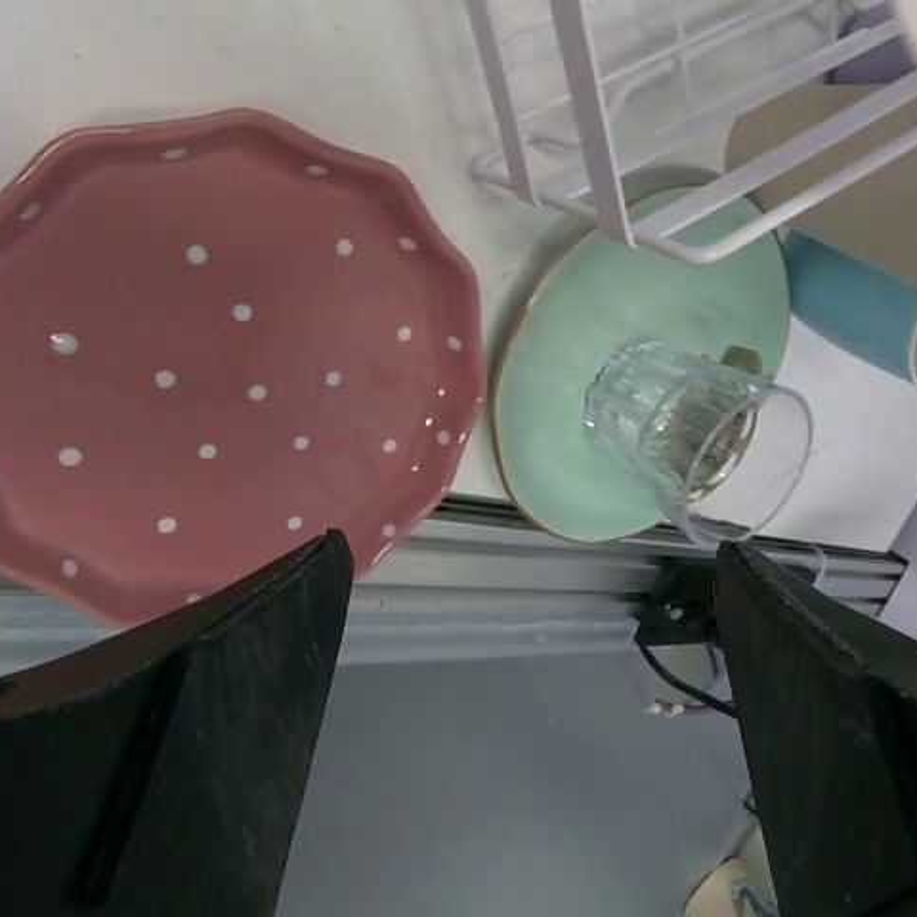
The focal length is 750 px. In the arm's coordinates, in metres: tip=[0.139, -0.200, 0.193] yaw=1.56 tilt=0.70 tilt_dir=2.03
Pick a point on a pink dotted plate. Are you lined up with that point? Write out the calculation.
Pink dotted plate: pixel (216, 352)
Where the gripper would land if it went straight down: (255, 292)
Error right in the picture ≈ -0.018 m
Error up in the picture ≈ -0.019 m
Picture right, in the arm's axes = (cos(yaw), sin(yaw)) = (cos(1.56), sin(1.56)) = (0.011, 1.000)
Picture up, in the arm's axes = (-sin(yaw), cos(yaw)) = (-1.000, 0.011)
Move = error right × picture right + error up × picture up = -0.018 × (0.011, 1.000) + (-0.019) × (-1.000, 0.011) = (0.019, -0.018) m
Goal = tip + move = (0.139, -0.200) + (0.019, -0.018) = (0.158, -0.218) m
Distance to move = √(0.019² + (-0.018)²) = 0.026 m
Lined up (within 0.02 m)? 0.026 ≥ 0.02, so no
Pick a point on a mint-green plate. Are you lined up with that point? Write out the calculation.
Mint-green plate: pixel (608, 297)
Where the gripper would land if it went straight down: (255, 292)
Error right in the picture ≈ 0.162 m
Error up in the picture ≈ -0.037 m
Picture right, in the arm's axes = (cos(yaw), sin(yaw)) = (cos(1.56), sin(1.56)) = (0.011, 1.000)
Picture up, in the arm's axes = (-sin(yaw), cos(yaw)) = (-1.000, 0.011)
Move = error right × picture right + error up × picture up = 0.162 × (0.011, 1.000) + (-0.037) × (-1.000, 0.011) = (0.039, 0.162) m
Goal = tip + move = (0.139, -0.200) + (0.039, 0.162) = (0.178, -0.038) m
Distance to move = √(0.039² + 0.162²) = 0.167 m
Lined up (within 0.02 m)? 0.167 ≥ 0.02, so no
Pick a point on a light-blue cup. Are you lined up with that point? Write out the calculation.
Light-blue cup: pixel (879, 325)
Where the gripper would land if it went straight down: (255, 292)
Error right in the picture ≈ 0.280 m
Error up in the picture ≈ -0.054 m
Picture right, in the arm's axes = (cos(yaw), sin(yaw)) = (cos(1.56), sin(1.56)) = (0.011, 1.000)
Picture up, in the arm's axes = (-sin(yaw), cos(yaw)) = (-1.000, 0.011)
Move = error right × picture right + error up × picture up = 0.280 × (0.011, 1.000) + (-0.054) × (-1.000, 0.011) = (0.057, 0.279) m
Goal = tip + move = (0.139, -0.200) + (0.057, 0.279) = (0.196, 0.079) m
Distance to move = √(0.057² + 0.279²) = 0.285 m
Lined up (within 0.02 m)? 0.285 ≥ 0.02, so no
